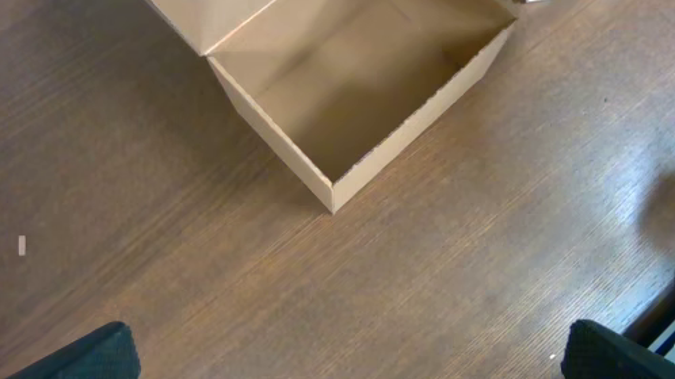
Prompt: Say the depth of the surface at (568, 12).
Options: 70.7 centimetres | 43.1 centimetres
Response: 43.1 centimetres

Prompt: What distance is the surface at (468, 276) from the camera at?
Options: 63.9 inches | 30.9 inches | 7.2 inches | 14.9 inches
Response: 14.9 inches

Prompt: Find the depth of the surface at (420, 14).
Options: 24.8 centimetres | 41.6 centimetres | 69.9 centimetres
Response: 41.6 centimetres

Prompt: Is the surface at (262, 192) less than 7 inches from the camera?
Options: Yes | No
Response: No

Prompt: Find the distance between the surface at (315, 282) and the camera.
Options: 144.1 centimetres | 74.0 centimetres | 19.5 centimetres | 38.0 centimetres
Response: 38.0 centimetres

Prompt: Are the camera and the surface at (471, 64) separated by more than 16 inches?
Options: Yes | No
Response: No

